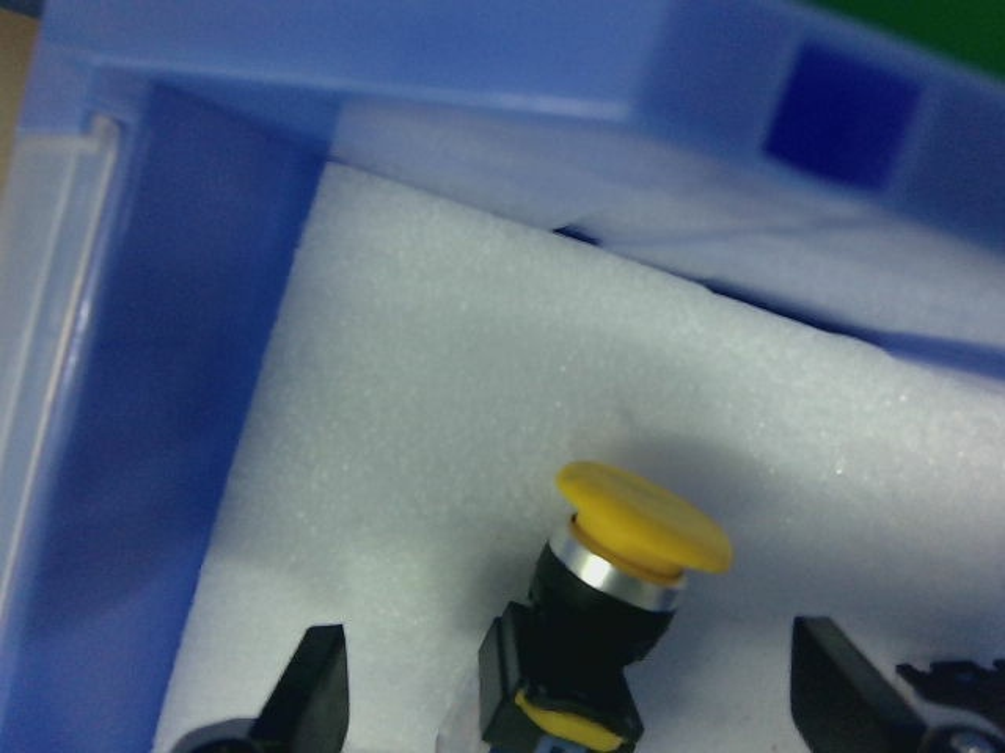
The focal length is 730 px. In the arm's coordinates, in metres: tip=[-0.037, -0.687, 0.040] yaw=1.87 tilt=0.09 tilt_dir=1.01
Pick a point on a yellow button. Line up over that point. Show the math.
Yellow button: pixel (636, 524)
Spot straight below the gripper: (562, 639)
Error right in the image ≈ 0.011 m
Error up in the image ≈ 0.033 m
Image right, in the arm's axes = (cos(yaw), sin(yaw)) = (cos(1.87), sin(1.87)) = (-0.295, 0.956)
Image up, in the arm's axes = (-sin(yaw), cos(yaw)) = (-0.956, -0.295)
Move = error right × image right + error up × image up = 0.011 × (-0.295, 0.956) + 0.033 × (-0.956, -0.295) = (-0.035, 0.001) m
Target = tip + move = (-0.037, -0.687) + (-0.035, 0.001) = (-0.072, -0.686) m
Distance to move = √((-0.035)² + 0.001²) = 0.035 m
Lined up to begin with (within 0.02 m)? 0.035 ≥ 0.02, so no
